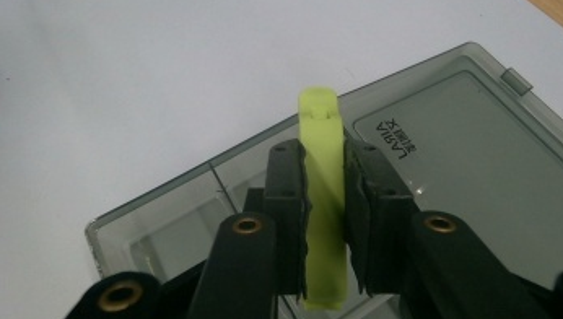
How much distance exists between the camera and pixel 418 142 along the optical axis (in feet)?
0.699

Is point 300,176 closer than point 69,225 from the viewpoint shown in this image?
Yes

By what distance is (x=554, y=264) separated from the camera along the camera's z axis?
18.7cm

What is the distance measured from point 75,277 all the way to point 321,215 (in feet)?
0.557

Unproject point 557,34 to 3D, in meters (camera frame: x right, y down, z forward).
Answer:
(0.210, -0.094, 0.258)

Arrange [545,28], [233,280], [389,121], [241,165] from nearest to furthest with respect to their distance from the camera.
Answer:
[233,280]
[241,165]
[389,121]
[545,28]

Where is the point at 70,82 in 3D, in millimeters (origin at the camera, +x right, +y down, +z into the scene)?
(-151, -56, 254)

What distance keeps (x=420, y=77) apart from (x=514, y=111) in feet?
0.215

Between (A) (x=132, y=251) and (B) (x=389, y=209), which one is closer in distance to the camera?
(B) (x=389, y=209)

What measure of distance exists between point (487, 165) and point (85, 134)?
25.7 cm

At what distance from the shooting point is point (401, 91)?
22.1 cm

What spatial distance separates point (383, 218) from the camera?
2.86 inches

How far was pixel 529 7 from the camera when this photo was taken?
271mm

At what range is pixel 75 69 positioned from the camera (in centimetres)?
25.8

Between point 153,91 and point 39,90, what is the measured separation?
0.269 feet

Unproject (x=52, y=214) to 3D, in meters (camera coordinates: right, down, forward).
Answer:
(-0.136, 0.032, 0.213)

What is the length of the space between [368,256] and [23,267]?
20.8cm

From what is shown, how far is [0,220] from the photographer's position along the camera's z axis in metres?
0.212

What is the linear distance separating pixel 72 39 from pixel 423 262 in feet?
0.983

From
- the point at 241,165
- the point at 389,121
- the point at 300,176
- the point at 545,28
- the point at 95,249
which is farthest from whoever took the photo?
the point at 545,28

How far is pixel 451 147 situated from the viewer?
0.216 m

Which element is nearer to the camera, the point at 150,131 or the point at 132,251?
the point at 132,251

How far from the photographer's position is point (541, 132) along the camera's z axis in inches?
8.58
